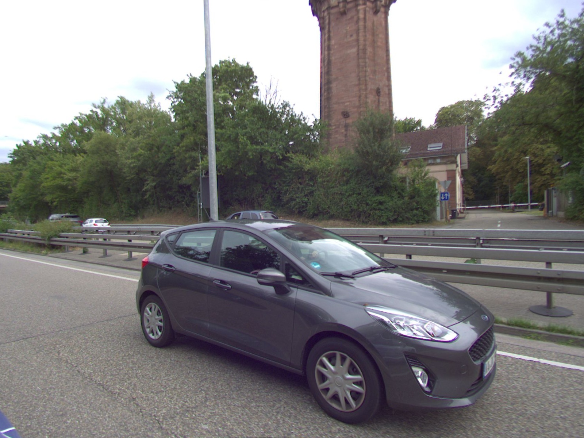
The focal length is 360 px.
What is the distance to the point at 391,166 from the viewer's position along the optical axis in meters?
24.1

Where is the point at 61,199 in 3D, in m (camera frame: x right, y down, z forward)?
(-40.66, -3.41, 61.72)

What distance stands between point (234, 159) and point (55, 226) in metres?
16.3

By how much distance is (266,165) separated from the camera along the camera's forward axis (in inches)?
1318

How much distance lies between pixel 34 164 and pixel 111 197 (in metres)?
22.9

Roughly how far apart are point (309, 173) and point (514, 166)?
38.1 m

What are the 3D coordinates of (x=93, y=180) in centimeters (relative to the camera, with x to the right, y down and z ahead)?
(-3026, -566, 5354)

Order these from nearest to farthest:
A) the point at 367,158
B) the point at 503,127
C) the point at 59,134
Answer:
the point at 367,158 → the point at 503,127 → the point at 59,134

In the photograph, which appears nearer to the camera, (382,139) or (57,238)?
(57,238)

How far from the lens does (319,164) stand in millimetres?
27984

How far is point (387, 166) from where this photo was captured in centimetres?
2513

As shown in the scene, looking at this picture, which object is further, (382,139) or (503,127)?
(503,127)

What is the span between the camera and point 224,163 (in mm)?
31991

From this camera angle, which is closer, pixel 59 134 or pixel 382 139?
pixel 382 139

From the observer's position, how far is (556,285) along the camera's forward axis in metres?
5.29

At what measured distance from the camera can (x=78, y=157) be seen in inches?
2226

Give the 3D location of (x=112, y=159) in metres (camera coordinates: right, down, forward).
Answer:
(-23.70, -7.61, 46.56)

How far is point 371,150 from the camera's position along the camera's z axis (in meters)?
23.9

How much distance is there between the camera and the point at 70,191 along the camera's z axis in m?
59.2

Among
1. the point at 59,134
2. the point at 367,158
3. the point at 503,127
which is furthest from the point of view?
the point at 59,134

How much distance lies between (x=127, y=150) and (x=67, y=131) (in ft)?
118

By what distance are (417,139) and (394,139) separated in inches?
932

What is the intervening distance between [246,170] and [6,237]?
58.0 ft
